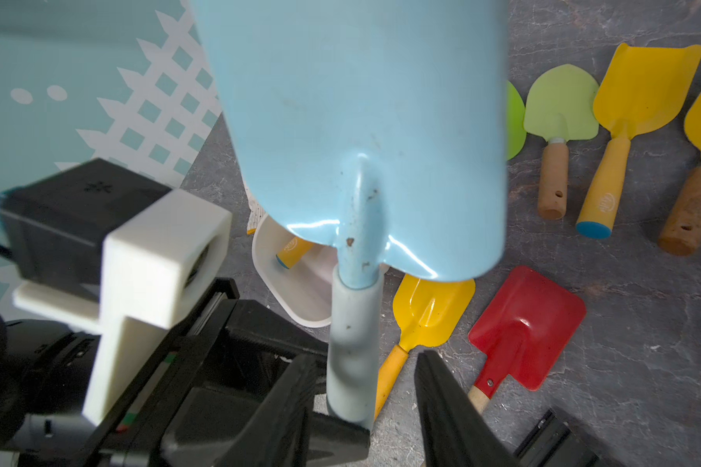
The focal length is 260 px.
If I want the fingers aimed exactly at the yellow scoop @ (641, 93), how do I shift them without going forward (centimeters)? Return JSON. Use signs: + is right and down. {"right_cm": 28.5, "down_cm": -8.2}
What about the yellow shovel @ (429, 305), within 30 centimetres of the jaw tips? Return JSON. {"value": true}
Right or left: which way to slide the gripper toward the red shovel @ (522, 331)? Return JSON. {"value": "right"}
